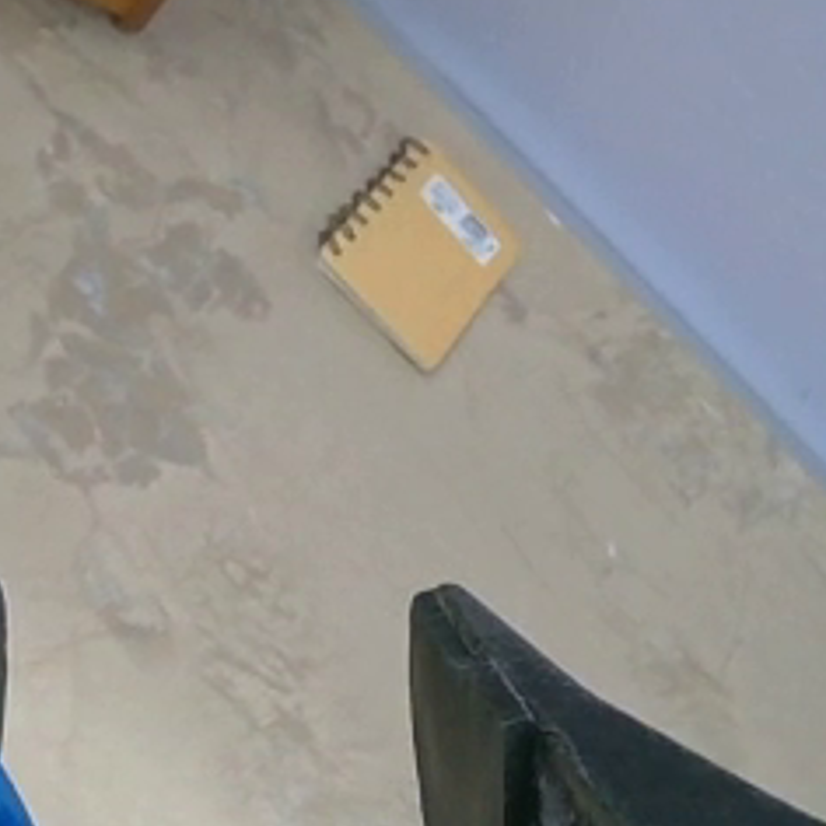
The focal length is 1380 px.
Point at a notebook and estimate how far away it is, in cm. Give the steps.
Position in the image: (421, 257)
Endpoints: (360, 190), (479, 309)
Size in pixels = sqrt((479 - 360)^2 + (309 - 190)^2) = 168 px
True size: about 8.4 cm
Distance from the camera = focal length * true size / size in pixels = 1380 * 8.4 / 168 = 69.0 cm
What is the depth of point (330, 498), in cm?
62.6
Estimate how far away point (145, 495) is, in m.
0.583
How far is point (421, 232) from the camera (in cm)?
68.5
